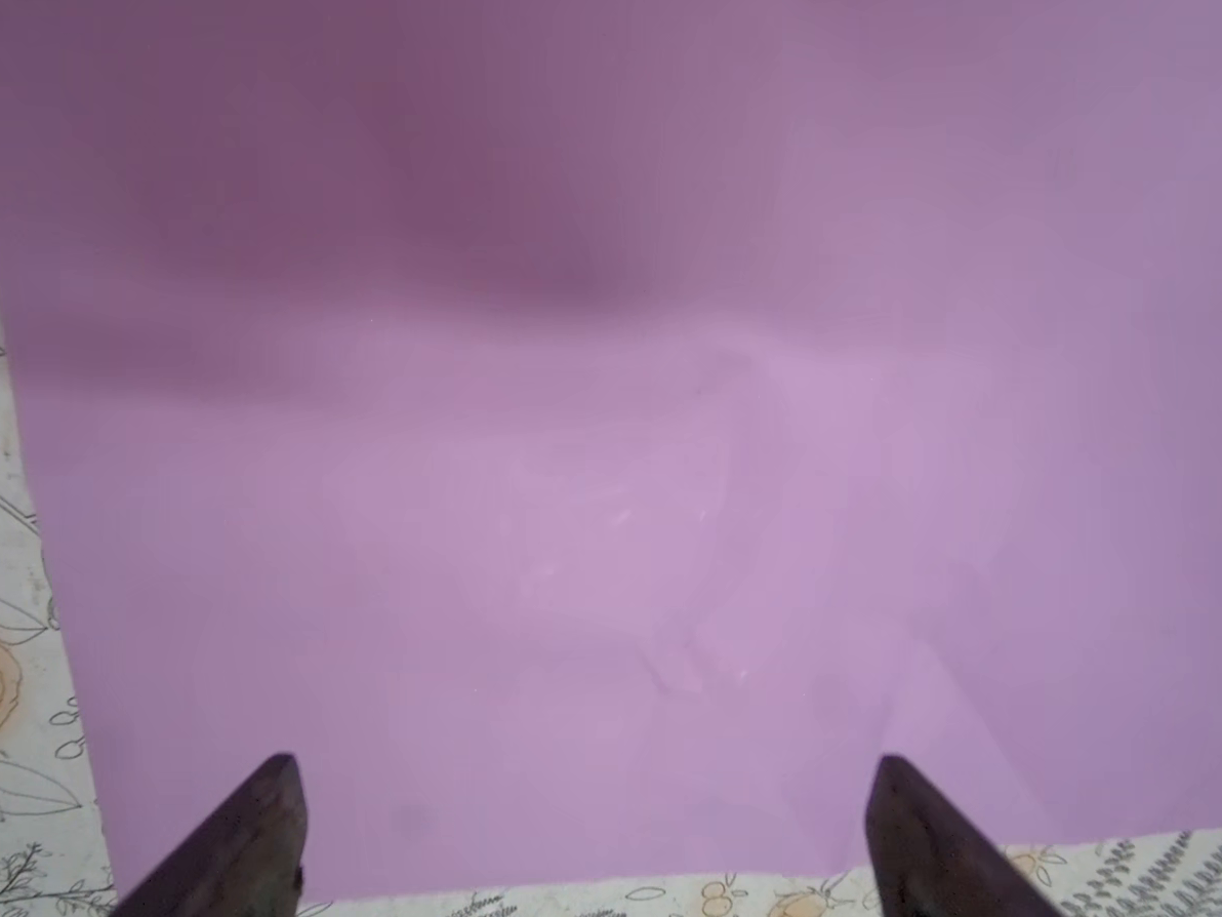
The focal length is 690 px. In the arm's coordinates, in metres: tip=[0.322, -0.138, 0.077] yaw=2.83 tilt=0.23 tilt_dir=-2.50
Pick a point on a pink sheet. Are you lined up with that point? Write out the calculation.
Pink sheet: at (799, 269)
Where the gripper would land: (543, 546)
Error right in the image ≈ 0.056 m
Error up in the image ≈ 0.059 m
Image right, in the arm's axes = (cos(yaw), sin(yaw)) = (cos(2.83), sin(2.83)) = (-0.952, 0.307)
Image up, in the arm's axes = (-sin(yaw), cos(yaw)) = (-0.307, -0.952)
Move = error right × image right + error up × image up = 0.056 × (-0.952, 0.307) + 0.059 × (-0.307, -0.952) = (-0.071, -0.039) m
Goal = tip + move = (0.322, -0.138) + (-0.071, -0.039) = (0.251, -0.177) m
Distance to move = √((-0.071)² + (-0.039)²) = 0.081 m
Lined up (within 0.02 m)? 0.081 ≥ 0.02, so no
